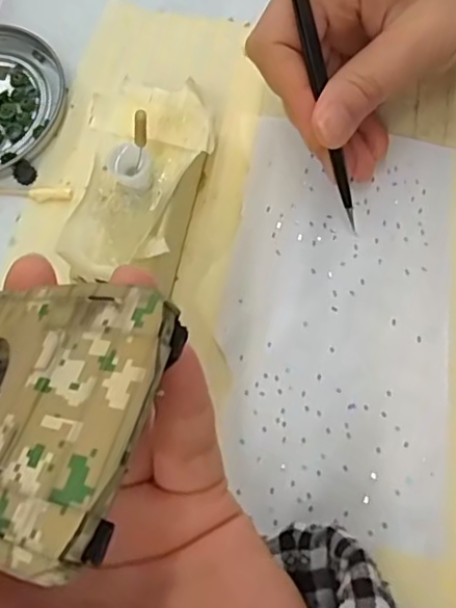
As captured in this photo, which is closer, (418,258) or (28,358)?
(28,358)

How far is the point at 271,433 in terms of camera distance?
23.1 cm

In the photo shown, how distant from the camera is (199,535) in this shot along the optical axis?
178 millimetres

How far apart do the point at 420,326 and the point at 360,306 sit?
0.077 ft

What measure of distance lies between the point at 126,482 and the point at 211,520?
0.98 inches

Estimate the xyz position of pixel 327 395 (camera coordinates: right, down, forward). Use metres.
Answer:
(0.037, 0.031, 0.232)

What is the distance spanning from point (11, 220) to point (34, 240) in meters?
0.014

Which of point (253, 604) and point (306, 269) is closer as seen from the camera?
point (253, 604)

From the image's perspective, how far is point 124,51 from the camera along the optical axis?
270 mm

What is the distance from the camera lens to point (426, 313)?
23.3 cm

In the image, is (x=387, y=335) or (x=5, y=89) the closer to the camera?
(x=387, y=335)

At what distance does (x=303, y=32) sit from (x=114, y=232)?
99 mm

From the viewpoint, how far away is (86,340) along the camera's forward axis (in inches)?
4.96

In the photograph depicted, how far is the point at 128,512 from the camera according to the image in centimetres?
17.6

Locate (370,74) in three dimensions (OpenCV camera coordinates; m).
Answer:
(0.051, -0.082, 0.200)

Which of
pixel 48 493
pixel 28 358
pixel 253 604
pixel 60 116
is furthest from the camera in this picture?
pixel 60 116

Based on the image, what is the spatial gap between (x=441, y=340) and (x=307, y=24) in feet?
0.423

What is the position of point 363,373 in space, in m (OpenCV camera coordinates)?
(0.051, 0.024, 0.232)

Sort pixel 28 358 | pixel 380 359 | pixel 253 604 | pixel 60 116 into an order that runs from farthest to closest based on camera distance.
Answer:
pixel 60 116 → pixel 380 359 → pixel 253 604 → pixel 28 358

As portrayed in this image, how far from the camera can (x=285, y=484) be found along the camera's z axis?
228 mm

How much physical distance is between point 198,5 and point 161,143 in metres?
0.101

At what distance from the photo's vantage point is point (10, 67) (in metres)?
0.273

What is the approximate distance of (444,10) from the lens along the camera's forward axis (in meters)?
0.194
